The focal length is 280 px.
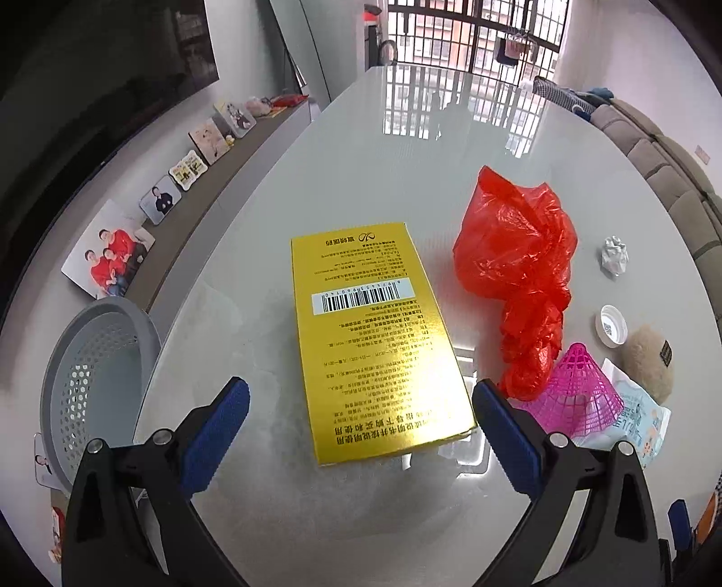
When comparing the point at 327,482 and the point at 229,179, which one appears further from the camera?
the point at 229,179

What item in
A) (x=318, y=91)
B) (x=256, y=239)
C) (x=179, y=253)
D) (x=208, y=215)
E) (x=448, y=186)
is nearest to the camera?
(x=256, y=239)

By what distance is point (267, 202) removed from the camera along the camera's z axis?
0.265 m

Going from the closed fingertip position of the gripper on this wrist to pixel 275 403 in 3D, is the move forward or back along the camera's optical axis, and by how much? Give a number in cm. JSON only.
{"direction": "forward", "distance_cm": 3.2}

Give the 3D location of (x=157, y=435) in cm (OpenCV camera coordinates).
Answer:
(-6.2, 4.1, 6.0)

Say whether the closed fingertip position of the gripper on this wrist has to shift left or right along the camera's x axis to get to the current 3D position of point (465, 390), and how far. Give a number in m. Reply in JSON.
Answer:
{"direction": "right", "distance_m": 0.042}

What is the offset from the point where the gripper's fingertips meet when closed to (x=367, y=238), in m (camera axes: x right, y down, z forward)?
(0.004, -0.068, 0.012)

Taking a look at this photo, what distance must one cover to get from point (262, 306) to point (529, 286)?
187 millimetres

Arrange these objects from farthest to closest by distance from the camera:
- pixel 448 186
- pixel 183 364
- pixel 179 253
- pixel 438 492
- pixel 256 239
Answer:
1. pixel 179 253
2. pixel 448 186
3. pixel 256 239
4. pixel 183 364
5. pixel 438 492

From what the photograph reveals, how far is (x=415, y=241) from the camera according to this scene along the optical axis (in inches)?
9.07

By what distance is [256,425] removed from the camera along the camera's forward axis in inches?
6.10

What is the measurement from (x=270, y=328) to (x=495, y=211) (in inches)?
6.76

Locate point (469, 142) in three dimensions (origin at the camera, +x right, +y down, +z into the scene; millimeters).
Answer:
(163, -239, 339)

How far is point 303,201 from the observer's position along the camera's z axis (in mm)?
262

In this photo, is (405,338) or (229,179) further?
(229,179)

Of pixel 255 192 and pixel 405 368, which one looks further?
pixel 255 192

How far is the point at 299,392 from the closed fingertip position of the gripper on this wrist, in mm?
57

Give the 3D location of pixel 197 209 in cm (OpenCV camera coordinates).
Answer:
(-57.8, -32.8, 81.6)

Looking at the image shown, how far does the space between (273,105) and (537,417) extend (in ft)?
5.852

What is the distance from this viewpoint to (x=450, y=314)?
0.635ft

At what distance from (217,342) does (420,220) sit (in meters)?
0.202

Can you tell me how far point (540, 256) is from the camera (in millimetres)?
149

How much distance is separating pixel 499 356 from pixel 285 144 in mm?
1503

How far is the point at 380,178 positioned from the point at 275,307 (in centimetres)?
18.2

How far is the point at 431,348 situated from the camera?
111mm

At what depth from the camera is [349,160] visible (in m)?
0.302

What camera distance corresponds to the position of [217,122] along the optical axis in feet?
3.192
